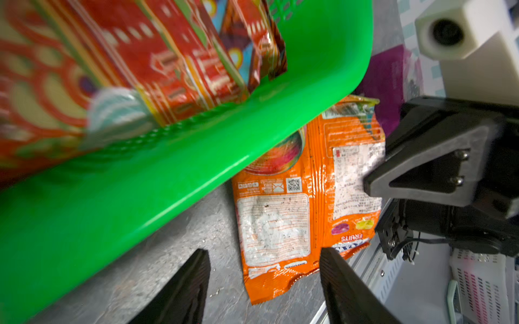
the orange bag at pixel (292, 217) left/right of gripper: right
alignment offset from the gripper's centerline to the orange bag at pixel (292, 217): 0.03 m right; 0.02 m down
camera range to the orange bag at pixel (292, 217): 0.15 m
